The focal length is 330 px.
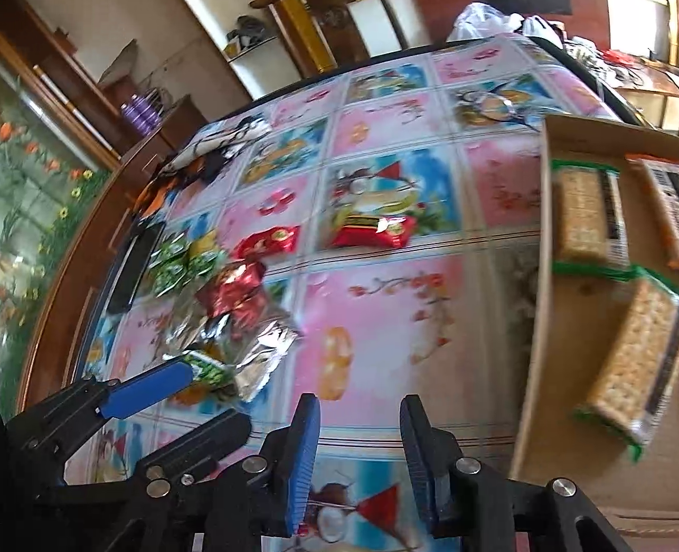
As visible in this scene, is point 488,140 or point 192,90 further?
point 192,90

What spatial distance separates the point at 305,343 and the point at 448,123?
289mm

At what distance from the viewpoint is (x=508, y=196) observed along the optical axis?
0.244 meters

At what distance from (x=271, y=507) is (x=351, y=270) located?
21.3 centimetres

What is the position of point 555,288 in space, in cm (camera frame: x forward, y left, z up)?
(18.1, -14.2, -0.4)

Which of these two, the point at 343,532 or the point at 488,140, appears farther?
the point at 488,140

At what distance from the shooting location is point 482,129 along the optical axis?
306mm

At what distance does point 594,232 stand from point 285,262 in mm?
257

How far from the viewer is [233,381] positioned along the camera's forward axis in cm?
22.1

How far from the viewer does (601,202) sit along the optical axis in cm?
17.3

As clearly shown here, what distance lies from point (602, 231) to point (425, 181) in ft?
0.550

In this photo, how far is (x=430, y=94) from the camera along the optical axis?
0.388 metres

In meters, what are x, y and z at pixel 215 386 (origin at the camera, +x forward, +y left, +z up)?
(0.256, 0.110, -0.093)

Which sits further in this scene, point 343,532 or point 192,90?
point 192,90

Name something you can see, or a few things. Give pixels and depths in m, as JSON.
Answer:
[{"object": "black phone", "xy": [135, 266], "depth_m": 0.438}, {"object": "patterned tablecloth", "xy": [389, 314], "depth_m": 0.229}, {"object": "shallow cardboard box", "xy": [566, 333], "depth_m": 0.163}]

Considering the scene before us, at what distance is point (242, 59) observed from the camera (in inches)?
48.93

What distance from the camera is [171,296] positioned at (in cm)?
35.8

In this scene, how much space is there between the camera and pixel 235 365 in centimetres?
22.4
